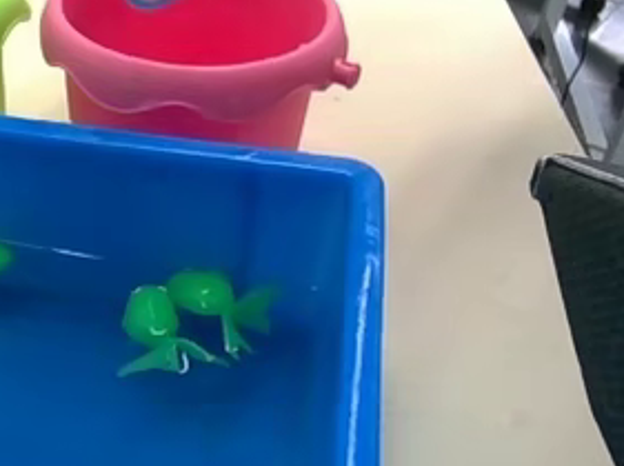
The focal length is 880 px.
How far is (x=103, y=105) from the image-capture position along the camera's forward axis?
287 millimetres

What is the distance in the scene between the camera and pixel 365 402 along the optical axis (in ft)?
0.528

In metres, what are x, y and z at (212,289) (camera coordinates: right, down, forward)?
(-0.032, 0.018, 0.279)

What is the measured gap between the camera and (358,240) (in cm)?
23.3

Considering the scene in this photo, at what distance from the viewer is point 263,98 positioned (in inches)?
11.28

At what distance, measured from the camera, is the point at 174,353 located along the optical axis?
0.907 feet

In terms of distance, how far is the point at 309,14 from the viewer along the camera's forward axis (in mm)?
321

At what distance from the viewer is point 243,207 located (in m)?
0.267

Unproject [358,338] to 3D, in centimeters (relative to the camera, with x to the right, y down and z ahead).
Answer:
(0.9, 2.2, 18.8)

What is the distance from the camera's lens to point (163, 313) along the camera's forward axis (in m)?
0.279

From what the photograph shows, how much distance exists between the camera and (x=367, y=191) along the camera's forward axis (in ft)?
0.824
